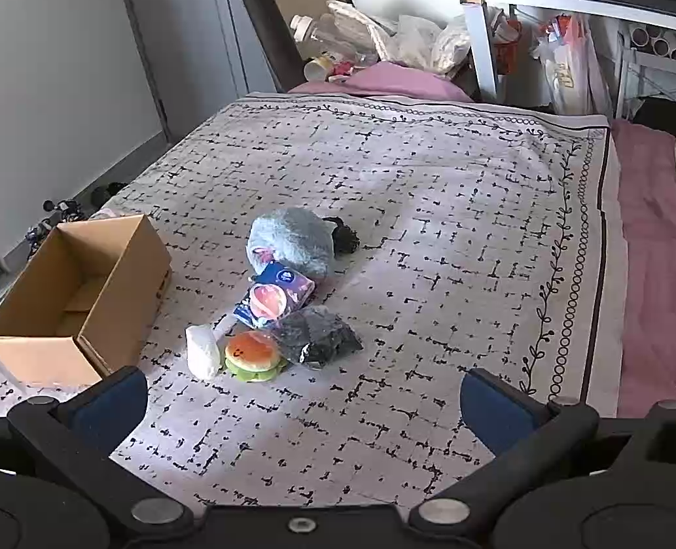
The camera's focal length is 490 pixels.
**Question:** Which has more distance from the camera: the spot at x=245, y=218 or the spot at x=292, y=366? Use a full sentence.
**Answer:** For the spot at x=292, y=366 versus the spot at x=245, y=218, the deeper object is the spot at x=245, y=218.

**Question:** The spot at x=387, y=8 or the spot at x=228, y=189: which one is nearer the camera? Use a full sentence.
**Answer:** In the depth comparison of the spot at x=387, y=8 and the spot at x=228, y=189, the closer one is the spot at x=228, y=189.

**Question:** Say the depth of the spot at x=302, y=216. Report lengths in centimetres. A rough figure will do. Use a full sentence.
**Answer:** The z-distance from the camera to the spot at x=302, y=216 is 53 centimeters.

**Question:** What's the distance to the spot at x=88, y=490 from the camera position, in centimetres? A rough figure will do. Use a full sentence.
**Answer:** In camera coordinates, the spot at x=88, y=490 has a depth of 6 centimeters.

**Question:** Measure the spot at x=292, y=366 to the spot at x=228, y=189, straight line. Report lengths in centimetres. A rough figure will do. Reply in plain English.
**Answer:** Straight-line distance, the spot at x=292, y=366 to the spot at x=228, y=189: 38 centimeters.

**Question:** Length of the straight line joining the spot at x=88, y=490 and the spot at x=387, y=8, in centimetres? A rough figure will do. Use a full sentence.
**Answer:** The Euclidean distance from the spot at x=88, y=490 to the spot at x=387, y=8 measures 147 centimeters.

